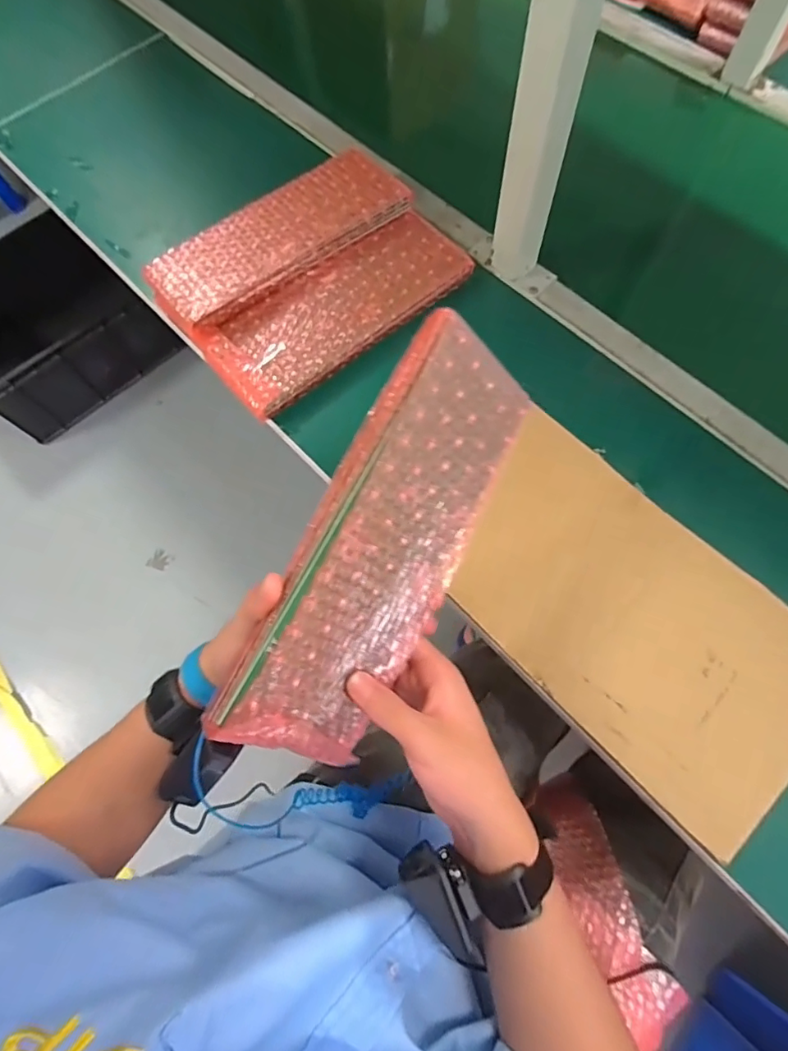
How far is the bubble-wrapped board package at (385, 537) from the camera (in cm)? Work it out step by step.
Edge pixels: (486, 345), (271, 749)
Actual size ≈ 29.9 cm
Apparent size = sqrt((486 - 271)^2 + (749 - 345)^2) = 458 px
Focal length ≈ 520 px
Depth = focal length * actual size / apparent size = 520 * 29.9 / 458 = 33.9 cm
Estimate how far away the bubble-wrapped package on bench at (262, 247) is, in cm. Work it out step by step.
Edge pixels: (166, 303), (392, 174)
Actual size ≈ 27.7 cm
Apparent size = sqrt((392 - 166)^2 + (303 - 174)^2) = 260 px
Depth = focal length * actual size / apparent size = 520 * 27.7 / 260 = 55.4 cm
